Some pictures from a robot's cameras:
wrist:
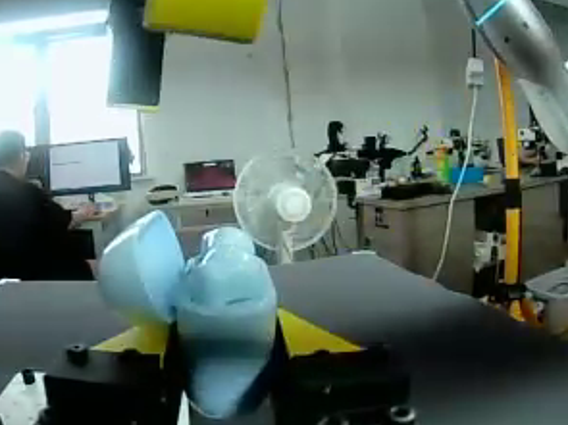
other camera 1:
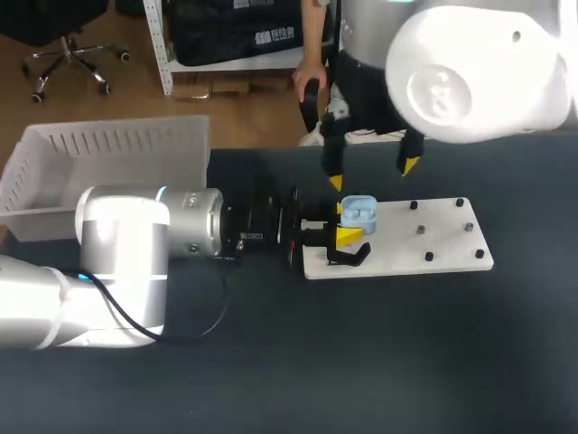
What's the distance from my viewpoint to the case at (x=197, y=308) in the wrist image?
0.3 ft or so.

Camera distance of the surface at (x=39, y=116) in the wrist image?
Roughly 8.2 ft.

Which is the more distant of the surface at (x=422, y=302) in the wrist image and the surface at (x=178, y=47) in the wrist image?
The farther one is the surface at (x=178, y=47) in the wrist image.

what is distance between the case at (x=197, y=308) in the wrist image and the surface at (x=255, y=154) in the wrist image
Close to 9.0 ft.

